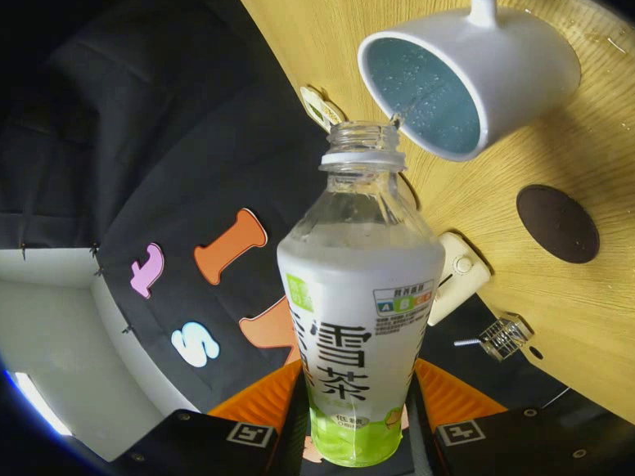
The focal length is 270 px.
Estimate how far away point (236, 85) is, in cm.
87.9
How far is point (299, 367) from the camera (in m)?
0.125
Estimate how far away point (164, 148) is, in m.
0.917
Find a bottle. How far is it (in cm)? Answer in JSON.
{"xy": [360, 252], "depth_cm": 7.6}
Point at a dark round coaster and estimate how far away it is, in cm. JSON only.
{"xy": [556, 219], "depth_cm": 19.6}
